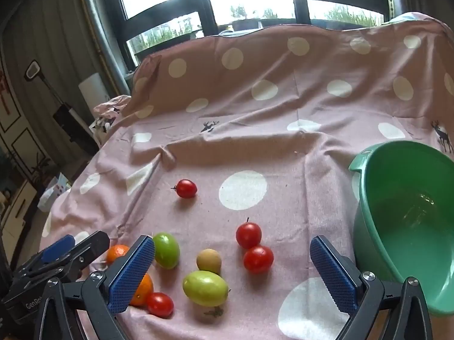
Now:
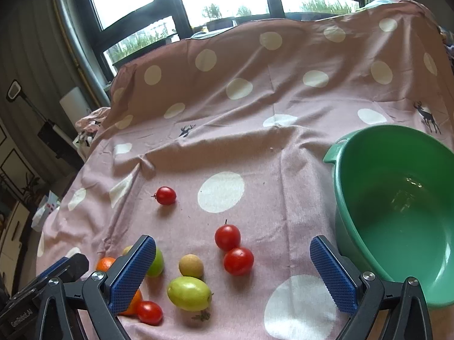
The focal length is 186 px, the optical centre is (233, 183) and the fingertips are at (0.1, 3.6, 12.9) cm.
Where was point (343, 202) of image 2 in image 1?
[368, 208]
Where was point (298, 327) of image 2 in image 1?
[312, 328]
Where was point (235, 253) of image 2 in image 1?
[256, 251]
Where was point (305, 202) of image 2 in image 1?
[327, 208]
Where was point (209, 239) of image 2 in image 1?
[229, 235]
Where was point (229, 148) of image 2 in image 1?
[253, 148]
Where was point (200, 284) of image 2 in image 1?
[218, 279]
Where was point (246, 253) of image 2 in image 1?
[267, 252]
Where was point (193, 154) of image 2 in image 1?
[217, 150]
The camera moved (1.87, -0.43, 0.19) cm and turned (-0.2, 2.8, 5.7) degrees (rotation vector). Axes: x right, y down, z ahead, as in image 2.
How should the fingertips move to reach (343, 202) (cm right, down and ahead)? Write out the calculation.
In image 1: (368, 208)
Lens distortion: too large to triangulate
Estimated depth ≈ 11.5 cm
Right of the camera ≈ 7.8 cm
Down from the camera ≈ 1.4 cm
Offset = (right, down, depth) - fingertips = (7.8, 1.4, 11.5) - (0.1, 3.6, 12.9) = (7.7, -2.2, -1.4) cm
Between the fingers? no
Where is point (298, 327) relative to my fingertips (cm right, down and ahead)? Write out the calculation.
In image 1: (312, 328)
Lens distortion: too large to triangulate
Estimated depth ≈ 11.1 cm
Right of the camera ≈ 5.3 cm
Down from the camera ≈ 11.8 cm
Offset = (right, down, depth) - fingertips = (5.3, 11.8, 11.1) - (0.1, 3.6, 12.9) = (5.2, 8.2, -1.8) cm
Between the fingers? no
